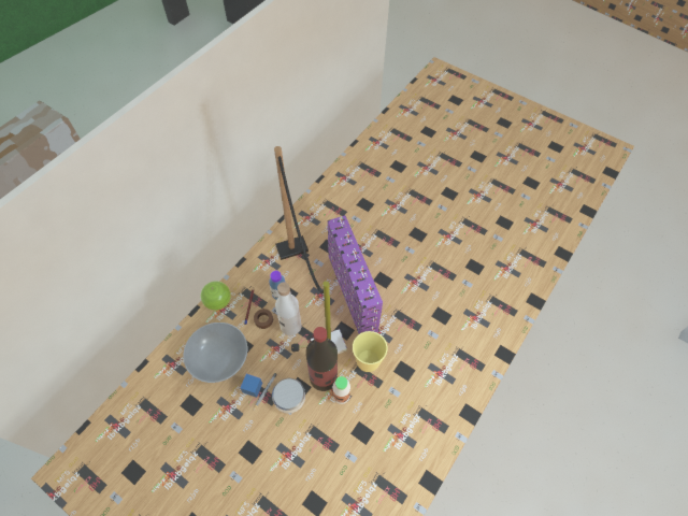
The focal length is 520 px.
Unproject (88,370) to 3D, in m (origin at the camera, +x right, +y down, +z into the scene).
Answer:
(-0.802, 0.353, 1.645)

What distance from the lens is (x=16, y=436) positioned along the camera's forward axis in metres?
1.52

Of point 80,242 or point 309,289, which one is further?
point 309,289

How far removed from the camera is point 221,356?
4.700 feet

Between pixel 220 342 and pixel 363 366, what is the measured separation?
16.00 inches

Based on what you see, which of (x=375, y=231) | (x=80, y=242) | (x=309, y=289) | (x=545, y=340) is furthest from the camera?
(x=545, y=340)

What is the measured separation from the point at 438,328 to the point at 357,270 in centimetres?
31.3

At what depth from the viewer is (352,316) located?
1497mm

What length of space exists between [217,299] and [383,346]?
1.558 feet

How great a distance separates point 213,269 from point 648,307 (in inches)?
82.16

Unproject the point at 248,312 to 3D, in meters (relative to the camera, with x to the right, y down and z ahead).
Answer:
(-0.272, 0.155, 1.500)

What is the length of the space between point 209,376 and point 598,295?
80.03 inches

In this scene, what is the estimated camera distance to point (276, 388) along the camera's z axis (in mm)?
1356

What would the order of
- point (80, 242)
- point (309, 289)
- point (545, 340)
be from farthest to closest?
1. point (545, 340)
2. point (309, 289)
3. point (80, 242)

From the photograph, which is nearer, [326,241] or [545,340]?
[326,241]

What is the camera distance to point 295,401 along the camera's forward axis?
1339 millimetres

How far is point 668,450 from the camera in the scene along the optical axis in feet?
7.29

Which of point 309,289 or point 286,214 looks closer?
point 286,214

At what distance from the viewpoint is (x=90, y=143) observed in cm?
120.7

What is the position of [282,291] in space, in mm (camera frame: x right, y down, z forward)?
(-151, 83, 1282)

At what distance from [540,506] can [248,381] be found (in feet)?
4.75

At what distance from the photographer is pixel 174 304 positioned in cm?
187.2

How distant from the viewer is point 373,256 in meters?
1.61
